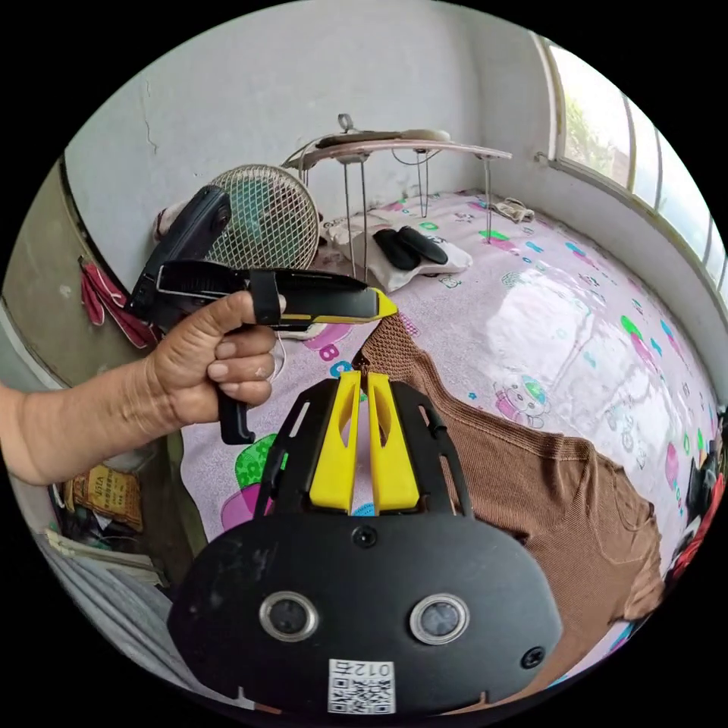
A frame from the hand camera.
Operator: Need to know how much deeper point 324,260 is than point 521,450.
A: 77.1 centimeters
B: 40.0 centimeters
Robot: B
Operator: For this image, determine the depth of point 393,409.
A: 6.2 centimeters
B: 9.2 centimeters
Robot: B
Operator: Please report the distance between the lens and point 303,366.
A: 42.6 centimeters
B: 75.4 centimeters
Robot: A
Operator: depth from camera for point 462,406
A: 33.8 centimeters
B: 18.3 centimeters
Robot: A
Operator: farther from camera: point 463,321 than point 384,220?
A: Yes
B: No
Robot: B
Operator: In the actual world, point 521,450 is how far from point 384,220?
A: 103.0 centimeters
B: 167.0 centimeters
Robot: A
